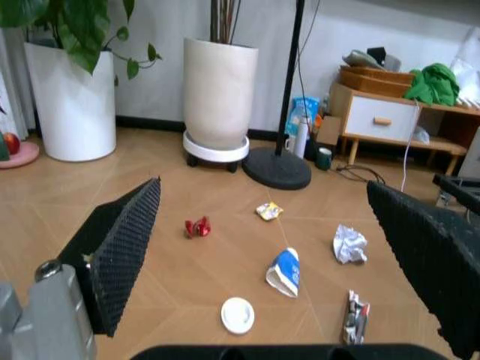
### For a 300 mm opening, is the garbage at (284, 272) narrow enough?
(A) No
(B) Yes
B

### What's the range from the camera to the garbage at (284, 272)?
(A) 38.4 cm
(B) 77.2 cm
B

